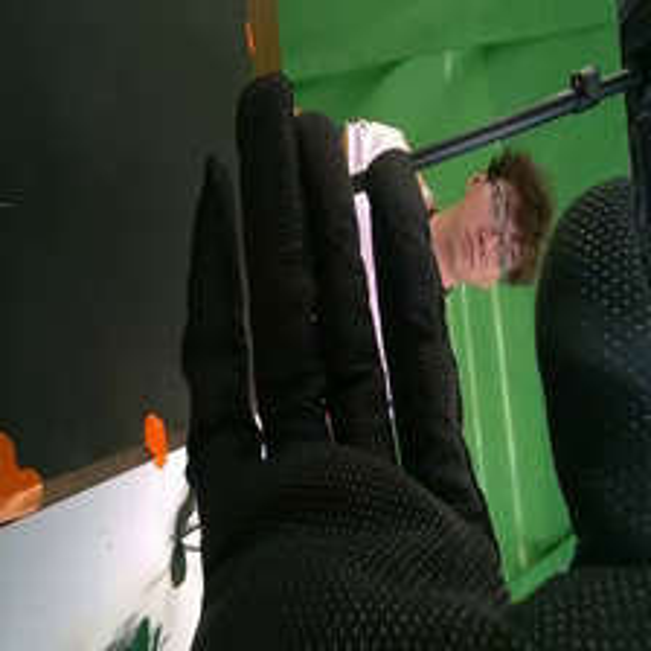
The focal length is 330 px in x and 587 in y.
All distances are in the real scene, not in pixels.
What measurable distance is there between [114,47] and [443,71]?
1.116 meters

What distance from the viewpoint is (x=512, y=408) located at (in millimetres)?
1203

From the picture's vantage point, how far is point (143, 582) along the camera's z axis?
18.5cm

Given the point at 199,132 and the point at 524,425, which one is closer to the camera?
the point at 199,132

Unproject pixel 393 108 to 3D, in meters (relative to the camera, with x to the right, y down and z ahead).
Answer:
(0.224, -0.415, 1.128)

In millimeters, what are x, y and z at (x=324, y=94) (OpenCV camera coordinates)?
(-15, -426, 1085)

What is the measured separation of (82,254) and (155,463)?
0.260ft

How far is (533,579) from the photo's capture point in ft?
3.757

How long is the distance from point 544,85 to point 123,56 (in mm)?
1282

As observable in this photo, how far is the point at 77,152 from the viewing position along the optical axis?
173 mm

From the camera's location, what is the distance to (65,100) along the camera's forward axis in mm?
170

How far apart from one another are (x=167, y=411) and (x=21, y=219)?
0.098 metres

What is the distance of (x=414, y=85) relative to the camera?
44.10 inches

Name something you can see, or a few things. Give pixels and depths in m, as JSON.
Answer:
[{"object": "mat", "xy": [94, 219], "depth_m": 0.179}]

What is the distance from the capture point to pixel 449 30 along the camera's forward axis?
1.107 metres

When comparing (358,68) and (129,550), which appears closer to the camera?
(129,550)

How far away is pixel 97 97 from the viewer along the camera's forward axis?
189 millimetres

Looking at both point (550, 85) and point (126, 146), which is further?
point (550, 85)
